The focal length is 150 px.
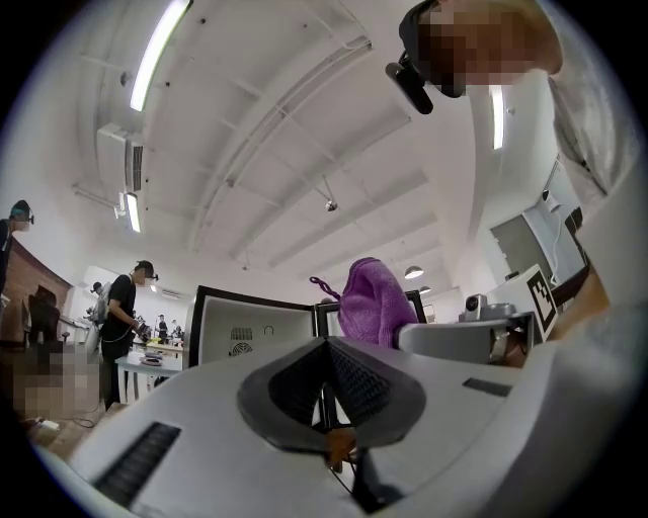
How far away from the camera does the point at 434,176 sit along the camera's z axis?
2489 mm

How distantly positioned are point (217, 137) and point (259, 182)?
41.17 inches

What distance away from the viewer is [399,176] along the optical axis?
2.61m

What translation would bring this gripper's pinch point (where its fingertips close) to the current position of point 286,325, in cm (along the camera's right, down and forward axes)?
(-17.5, 23.9, 52.0)

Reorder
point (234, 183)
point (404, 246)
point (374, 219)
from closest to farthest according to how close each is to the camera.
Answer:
point (234, 183)
point (374, 219)
point (404, 246)

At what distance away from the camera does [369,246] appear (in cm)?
430.4

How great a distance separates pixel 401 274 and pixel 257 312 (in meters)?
5.72

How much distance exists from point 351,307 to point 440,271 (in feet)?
22.57

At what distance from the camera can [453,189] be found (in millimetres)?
2681

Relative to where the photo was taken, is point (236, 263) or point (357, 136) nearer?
point (357, 136)

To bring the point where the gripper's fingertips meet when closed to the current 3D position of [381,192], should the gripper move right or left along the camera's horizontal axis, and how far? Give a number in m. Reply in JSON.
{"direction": "right", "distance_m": 1.181}

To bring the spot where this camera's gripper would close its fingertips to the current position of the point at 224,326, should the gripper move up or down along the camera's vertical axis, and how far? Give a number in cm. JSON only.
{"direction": "down", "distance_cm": 20.2}

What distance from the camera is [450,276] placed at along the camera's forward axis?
5052 millimetres

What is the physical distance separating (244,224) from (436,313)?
23.646ft

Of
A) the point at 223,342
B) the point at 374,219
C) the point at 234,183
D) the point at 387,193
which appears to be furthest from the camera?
the point at 374,219

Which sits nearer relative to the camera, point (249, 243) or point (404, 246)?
point (249, 243)

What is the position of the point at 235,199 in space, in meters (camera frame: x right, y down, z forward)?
(-1.749, -1.170, 2.668)

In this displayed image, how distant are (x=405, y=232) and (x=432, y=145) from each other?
7.504 ft

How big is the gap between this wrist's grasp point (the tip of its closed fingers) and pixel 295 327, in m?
0.55

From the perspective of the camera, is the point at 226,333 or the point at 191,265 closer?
the point at 226,333

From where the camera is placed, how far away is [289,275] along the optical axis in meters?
5.43

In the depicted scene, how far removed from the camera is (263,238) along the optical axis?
3.79 m

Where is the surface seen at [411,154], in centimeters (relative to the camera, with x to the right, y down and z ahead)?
(156.7, -187.8, 220.5)

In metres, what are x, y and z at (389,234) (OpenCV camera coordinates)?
(1.754, -0.665, 3.898)

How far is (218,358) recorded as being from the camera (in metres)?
0.42

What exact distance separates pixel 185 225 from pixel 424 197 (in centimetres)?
556.6

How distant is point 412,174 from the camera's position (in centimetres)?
255.9
